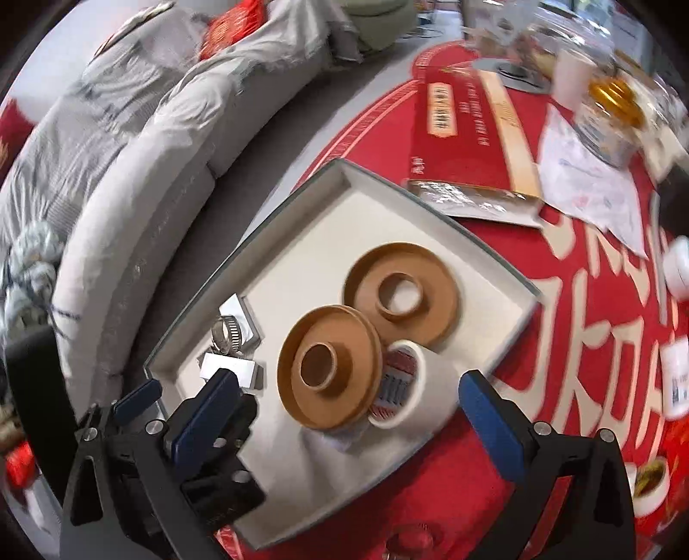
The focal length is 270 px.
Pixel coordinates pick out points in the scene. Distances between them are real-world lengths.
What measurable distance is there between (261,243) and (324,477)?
0.664 feet

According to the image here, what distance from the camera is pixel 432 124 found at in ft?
0.74

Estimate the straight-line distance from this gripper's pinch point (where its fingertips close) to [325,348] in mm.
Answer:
40

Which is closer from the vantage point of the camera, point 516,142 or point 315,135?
point 516,142

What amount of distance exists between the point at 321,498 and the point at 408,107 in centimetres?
42.8

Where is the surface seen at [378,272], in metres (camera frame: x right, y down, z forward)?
(0.023, -0.016, 0.199)

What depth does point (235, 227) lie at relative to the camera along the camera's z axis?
87.3 centimetres

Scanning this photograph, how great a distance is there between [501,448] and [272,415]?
171 mm

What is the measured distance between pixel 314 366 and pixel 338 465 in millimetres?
79

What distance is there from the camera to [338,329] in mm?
172

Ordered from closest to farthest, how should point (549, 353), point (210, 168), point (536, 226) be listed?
point (549, 353) < point (536, 226) < point (210, 168)

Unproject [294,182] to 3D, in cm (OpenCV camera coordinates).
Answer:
(-19.0, -40.1, 87.7)

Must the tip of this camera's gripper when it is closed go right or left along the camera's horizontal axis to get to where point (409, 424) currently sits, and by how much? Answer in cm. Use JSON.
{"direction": "right", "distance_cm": 3.1}

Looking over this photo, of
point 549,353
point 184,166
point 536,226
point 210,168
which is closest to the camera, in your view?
point 549,353

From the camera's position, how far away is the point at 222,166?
77.5 centimetres

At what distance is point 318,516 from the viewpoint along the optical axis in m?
0.15

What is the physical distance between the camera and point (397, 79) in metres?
1.01

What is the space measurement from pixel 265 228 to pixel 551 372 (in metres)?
0.26

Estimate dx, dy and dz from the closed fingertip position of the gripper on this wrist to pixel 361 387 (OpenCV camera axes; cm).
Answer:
(0.7, 1.6, 1.6)

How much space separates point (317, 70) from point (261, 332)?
1.29 meters

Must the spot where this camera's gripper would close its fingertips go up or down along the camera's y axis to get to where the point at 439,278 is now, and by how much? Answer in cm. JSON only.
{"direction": "up", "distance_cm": 4.8}

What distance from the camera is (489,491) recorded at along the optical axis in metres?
0.13

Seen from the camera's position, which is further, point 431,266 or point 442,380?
point 431,266

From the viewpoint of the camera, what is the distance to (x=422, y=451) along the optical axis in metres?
0.16

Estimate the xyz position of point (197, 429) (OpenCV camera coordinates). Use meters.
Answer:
(-0.050, 0.045, 0.070)

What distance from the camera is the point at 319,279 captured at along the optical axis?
22.0 centimetres

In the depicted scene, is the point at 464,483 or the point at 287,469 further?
the point at 287,469
